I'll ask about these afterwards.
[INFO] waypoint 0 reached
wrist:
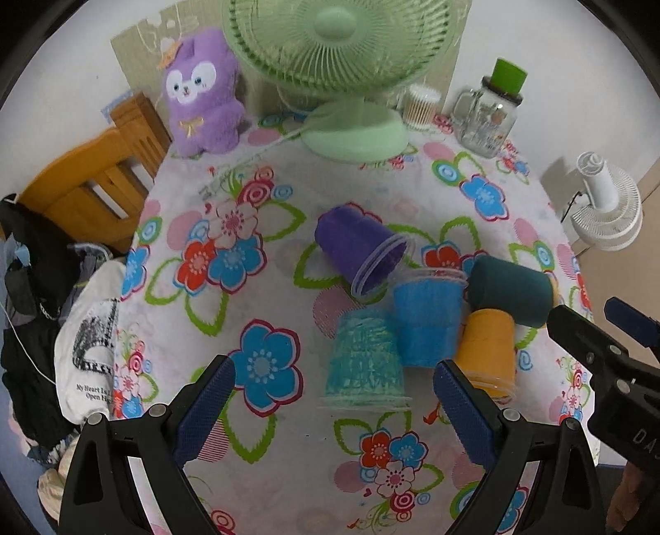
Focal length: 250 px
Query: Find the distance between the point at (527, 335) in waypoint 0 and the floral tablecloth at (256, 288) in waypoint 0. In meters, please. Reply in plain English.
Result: Just about 0.328 metres.
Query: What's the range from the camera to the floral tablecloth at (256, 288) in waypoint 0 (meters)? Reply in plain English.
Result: Depth: 0.267 metres.
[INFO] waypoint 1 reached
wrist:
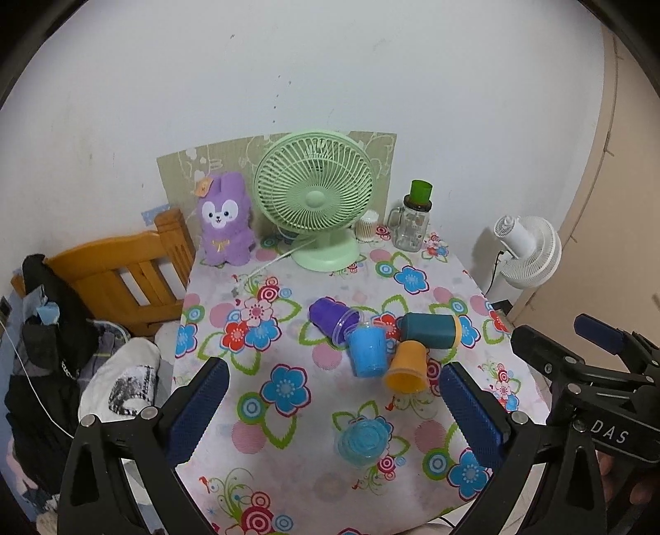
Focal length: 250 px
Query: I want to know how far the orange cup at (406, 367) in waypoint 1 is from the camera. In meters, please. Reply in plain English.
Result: Looks like 0.358 metres.
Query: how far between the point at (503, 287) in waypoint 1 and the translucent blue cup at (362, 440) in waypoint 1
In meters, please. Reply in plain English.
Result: Around 1.386 metres.
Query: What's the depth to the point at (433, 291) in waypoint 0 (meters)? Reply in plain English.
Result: Roughly 0.193 metres from the viewpoint.
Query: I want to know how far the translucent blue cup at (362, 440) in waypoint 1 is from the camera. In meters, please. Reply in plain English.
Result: About 0.274 metres.
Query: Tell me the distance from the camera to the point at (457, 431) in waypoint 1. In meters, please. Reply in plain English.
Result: I'd estimate 0.339 metres.
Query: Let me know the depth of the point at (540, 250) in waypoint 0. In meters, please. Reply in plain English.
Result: Estimated at 0.283 metres.
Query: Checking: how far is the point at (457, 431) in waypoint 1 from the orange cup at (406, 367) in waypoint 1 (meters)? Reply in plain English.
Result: Best guess: 0.163 metres.
